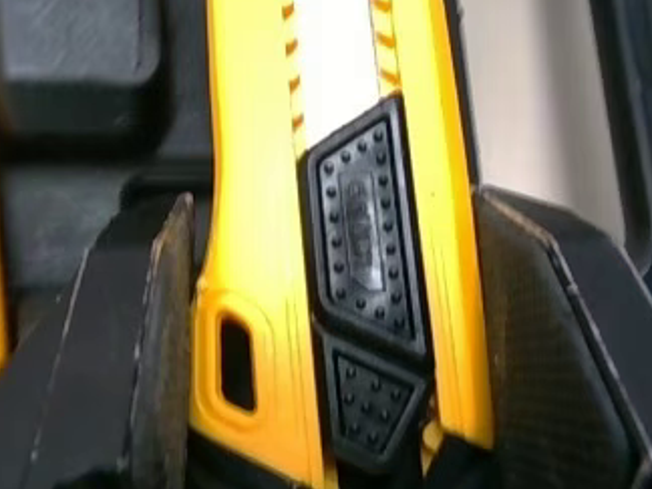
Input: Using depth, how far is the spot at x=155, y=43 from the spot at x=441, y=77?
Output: 0.038 metres
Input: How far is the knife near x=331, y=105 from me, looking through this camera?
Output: 0.097 metres
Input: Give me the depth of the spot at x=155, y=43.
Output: 0.103 metres
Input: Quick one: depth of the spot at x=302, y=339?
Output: 0.089 metres
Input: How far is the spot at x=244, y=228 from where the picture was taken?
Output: 0.092 metres
